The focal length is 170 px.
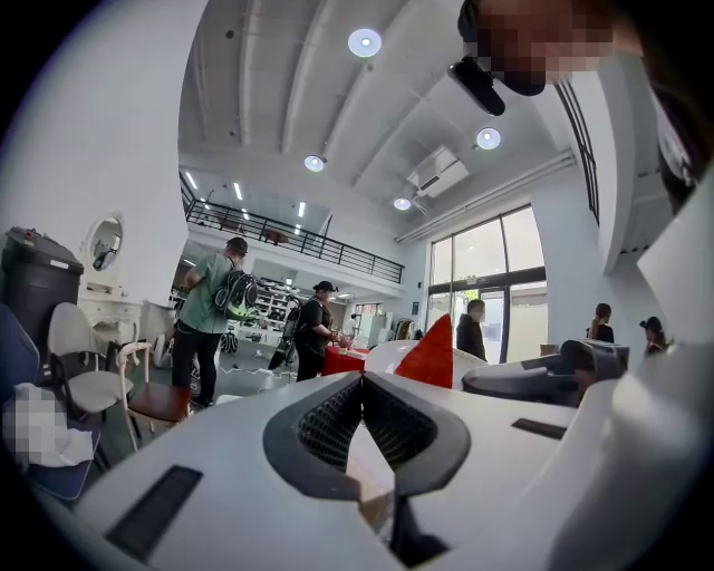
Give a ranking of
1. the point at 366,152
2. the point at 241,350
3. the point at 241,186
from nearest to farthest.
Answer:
the point at 241,350 → the point at 366,152 → the point at 241,186

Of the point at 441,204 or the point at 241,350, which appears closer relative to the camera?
the point at 241,350

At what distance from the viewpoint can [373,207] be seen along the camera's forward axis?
6.491 meters

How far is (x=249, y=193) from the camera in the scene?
6152 mm

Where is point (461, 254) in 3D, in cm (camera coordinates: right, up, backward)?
(318.7, 107.7, -479.0)

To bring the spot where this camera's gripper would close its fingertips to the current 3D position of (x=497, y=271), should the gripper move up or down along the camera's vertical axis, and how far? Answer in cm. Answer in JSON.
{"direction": "up", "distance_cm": 50.8}

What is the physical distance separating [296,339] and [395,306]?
16.910 feet

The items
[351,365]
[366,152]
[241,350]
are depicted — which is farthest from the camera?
[366,152]

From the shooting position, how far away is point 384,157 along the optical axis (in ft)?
15.148

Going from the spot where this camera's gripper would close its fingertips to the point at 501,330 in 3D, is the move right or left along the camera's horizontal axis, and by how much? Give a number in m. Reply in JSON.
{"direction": "right", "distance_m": 3.325}

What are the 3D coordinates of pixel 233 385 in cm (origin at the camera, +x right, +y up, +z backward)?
(-160.0, -122.7, -168.8)

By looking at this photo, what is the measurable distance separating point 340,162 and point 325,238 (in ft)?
9.206

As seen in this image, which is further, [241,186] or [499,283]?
[241,186]

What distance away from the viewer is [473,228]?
14.940ft

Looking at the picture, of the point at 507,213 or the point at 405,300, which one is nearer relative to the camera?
the point at 507,213

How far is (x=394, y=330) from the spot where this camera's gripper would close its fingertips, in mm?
6299

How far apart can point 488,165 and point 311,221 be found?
23.870 ft

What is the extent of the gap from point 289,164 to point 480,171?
6496 millimetres

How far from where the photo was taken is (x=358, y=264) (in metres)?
6.059

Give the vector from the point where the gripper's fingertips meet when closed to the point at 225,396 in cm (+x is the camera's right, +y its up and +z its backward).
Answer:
(-62.9, -44.7, -47.6)

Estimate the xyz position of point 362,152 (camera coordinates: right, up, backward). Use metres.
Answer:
(0.080, 4.477, -4.639)

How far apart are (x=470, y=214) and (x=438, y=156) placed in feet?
6.511

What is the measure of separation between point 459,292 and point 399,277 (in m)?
2.536

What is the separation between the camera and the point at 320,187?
226.18 inches

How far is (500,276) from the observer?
11.564 feet

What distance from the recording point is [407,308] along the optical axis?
233.45 inches

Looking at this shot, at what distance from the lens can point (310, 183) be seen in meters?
5.600
